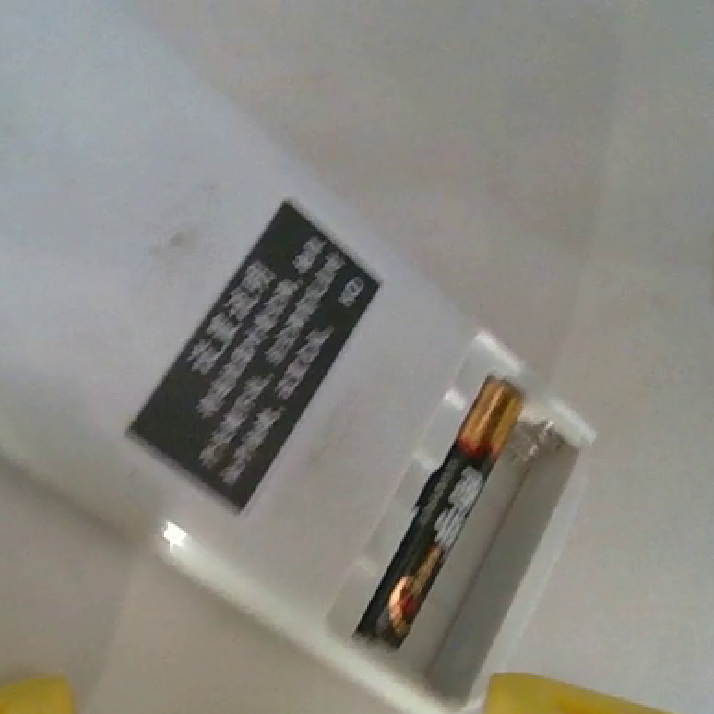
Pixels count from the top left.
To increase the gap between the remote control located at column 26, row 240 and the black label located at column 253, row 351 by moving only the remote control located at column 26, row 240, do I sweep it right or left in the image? left
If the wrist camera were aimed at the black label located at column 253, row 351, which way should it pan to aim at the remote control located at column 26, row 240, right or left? left
